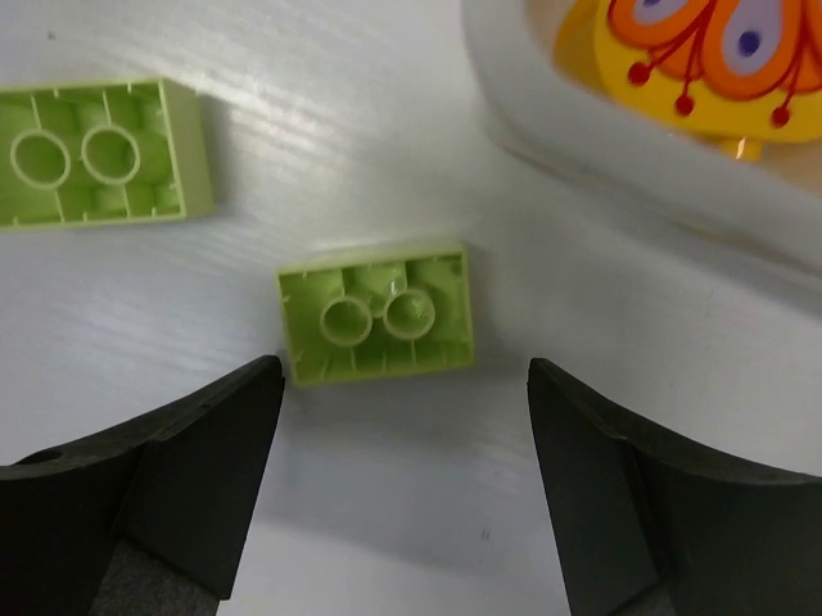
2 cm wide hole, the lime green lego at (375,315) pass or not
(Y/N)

N

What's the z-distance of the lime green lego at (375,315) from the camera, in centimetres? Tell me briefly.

The lime green lego at (375,315) lies at roughly 12.9 cm from the camera.

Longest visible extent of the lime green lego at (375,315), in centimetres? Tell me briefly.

At its longest, the lime green lego at (375,315) measures roughly 4.7 cm.

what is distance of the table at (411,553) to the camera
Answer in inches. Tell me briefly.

The table at (411,553) lies at roughly 6.7 in from the camera.

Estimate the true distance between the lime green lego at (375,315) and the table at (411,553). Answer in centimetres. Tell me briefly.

distance from the lime green lego at (375,315) to the table at (411,553) is roughly 9.2 cm

